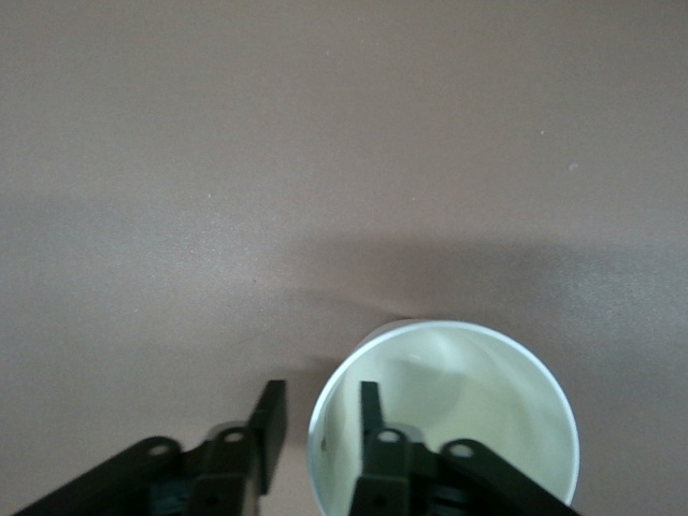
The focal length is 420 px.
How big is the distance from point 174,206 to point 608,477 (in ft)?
0.813

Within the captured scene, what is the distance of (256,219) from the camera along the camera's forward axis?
0.668ft

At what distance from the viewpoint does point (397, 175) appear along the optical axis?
20.2 centimetres

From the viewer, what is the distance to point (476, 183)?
0.201 meters

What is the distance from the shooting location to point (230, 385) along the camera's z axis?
20.3 centimetres

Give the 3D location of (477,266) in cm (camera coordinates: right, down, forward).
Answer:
(6.3, 0.2, 20.1)

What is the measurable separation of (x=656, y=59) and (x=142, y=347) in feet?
0.940

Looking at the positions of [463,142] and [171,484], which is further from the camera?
[463,142]

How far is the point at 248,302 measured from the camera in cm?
20.3

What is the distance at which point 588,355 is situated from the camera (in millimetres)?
199

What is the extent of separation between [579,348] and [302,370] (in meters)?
0.134

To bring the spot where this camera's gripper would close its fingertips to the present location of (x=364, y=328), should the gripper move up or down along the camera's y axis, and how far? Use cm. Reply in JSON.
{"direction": "up", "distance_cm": 3.0}

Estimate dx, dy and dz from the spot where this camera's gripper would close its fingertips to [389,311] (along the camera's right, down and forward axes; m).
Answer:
(0.031, -0.039, 0.037)

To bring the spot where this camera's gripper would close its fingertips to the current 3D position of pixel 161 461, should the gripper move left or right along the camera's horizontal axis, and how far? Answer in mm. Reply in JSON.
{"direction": "left", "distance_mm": 39}

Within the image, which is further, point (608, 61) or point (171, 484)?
point (608, 61)

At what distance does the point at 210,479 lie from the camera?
0.095 meters

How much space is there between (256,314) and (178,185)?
2.92 inches

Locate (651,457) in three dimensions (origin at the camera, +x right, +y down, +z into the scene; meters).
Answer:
(0.146, 0.093, 0.198)

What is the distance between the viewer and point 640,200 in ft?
0.653

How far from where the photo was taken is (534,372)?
12.8cm

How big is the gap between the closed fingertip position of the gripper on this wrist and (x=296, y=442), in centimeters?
4.8

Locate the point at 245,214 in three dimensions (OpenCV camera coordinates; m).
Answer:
(-0.050, -0.024, 0.204)

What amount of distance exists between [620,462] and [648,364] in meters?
0.049

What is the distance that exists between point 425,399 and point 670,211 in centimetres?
14.9
